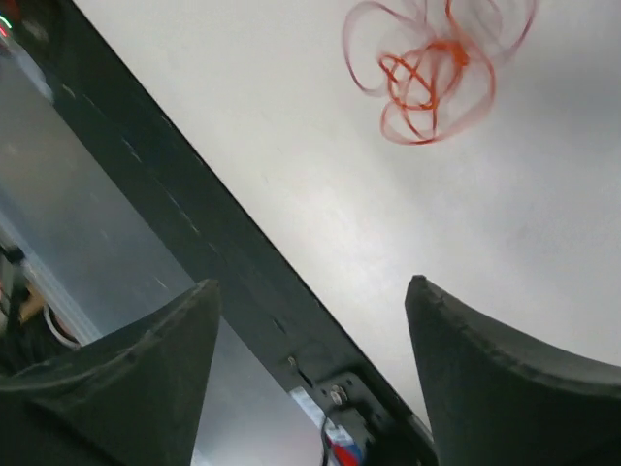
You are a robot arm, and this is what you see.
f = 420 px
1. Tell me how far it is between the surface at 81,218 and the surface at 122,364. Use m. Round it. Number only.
0.52
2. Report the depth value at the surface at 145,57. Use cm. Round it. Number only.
34
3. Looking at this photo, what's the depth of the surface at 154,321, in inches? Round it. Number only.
4
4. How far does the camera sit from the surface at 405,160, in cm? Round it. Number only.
26
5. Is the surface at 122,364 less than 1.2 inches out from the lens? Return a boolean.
False
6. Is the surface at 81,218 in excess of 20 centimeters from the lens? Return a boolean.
True
